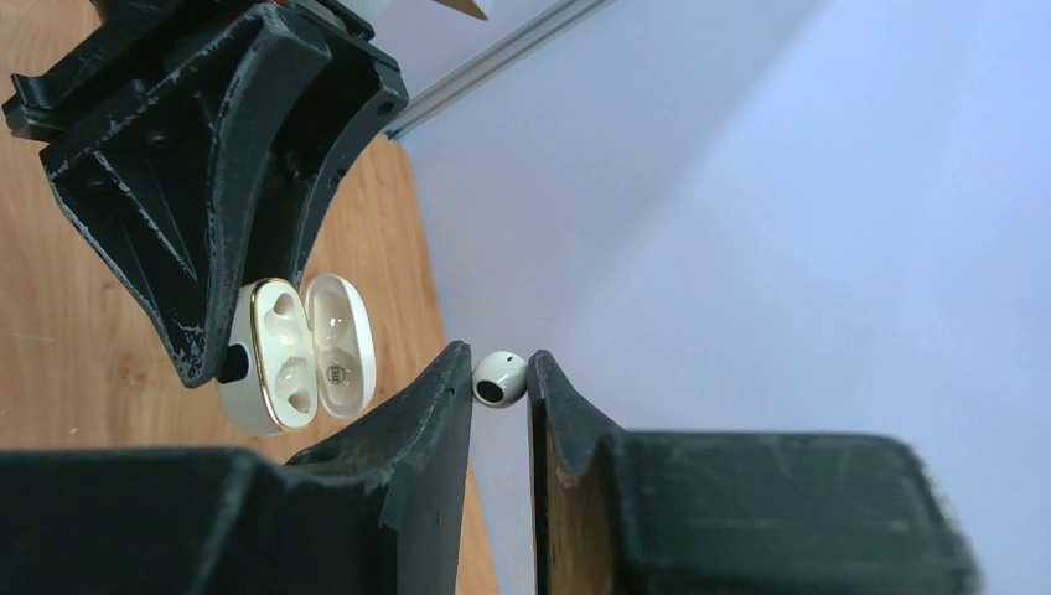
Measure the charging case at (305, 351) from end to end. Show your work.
Physical size ≈ 4.9 cm
Edges: (223, 364), (371, 341)
Size in the image = √((371 - 223)² + (364 - 341)²) = 150 px
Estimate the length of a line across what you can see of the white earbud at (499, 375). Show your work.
Physical size ≈ 1.6 cm
Edges: (499, 351), (499, 407)
Size in the image = 407 - 351 = 56 px
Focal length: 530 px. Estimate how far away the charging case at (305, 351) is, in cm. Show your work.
Distance = focal length × physical size / size in the image = 530 × 4.9 / 150 = 17.3 cm
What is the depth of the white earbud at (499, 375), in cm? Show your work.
Distance = focal length × physical size / size in the image = 530 × 1.6 / 56 = 15.1 cm
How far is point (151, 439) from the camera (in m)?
0.409
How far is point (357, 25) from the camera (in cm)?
18.2
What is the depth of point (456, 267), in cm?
82.5
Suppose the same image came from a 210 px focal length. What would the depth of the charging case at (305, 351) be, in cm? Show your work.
Distance = focal length × physical size / size in the image = 210 × 4.9 / 150 = 6.9 cm
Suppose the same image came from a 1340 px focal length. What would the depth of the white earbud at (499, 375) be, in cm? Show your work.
Distance = focal length × physical size / size in the image = 1340 × 1.6 / 56 = 38.3 cm
